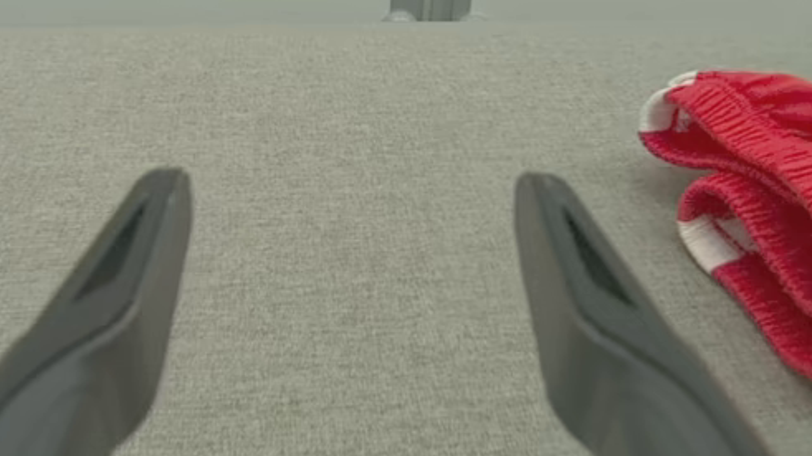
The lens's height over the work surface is 19.0 cm.
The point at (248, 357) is 0.0 cm above the work surface.
